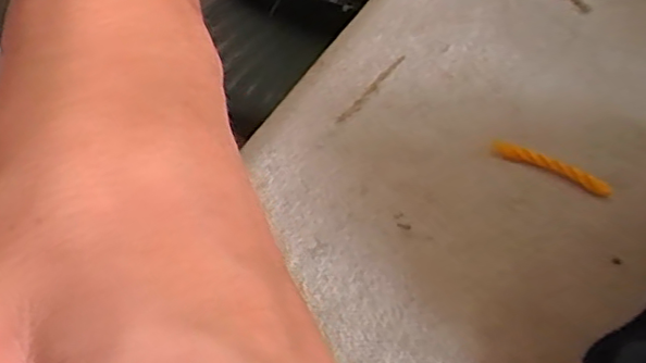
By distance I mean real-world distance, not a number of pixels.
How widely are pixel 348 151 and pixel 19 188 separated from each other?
12.4 centimetres

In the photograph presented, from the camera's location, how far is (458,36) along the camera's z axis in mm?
244

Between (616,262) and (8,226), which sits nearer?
(8,226)

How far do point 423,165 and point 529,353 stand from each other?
0.220ft

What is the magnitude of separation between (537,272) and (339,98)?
3.44 inches

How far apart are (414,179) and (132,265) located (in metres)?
0.121

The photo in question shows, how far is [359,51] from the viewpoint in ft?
0.776

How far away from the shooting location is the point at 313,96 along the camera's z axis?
0.220 meters

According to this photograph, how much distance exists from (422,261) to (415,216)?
0.047ft

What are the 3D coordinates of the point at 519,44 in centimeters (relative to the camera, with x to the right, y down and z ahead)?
(7.4, -5.2, 23.9)

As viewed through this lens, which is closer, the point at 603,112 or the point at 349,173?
the point at 349,173

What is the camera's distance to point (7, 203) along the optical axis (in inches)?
3.63

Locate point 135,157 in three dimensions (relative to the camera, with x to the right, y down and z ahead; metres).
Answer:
(-0.030, -0.004, 0.101)

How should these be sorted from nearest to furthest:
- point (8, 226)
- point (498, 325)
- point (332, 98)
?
point (8, 226)
point (498, 325)
point (332, 98)

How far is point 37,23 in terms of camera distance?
11.3 cm

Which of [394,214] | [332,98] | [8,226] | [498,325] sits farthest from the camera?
[332,98]

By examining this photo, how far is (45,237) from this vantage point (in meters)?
0.091

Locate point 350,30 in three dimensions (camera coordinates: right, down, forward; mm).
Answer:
(11, -58, 245)

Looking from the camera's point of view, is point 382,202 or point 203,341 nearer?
point 203,341

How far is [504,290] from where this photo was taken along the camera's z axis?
175mm

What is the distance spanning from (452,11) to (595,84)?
0.203 feet

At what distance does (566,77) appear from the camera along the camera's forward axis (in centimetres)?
23.1

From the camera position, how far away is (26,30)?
0.113 meters
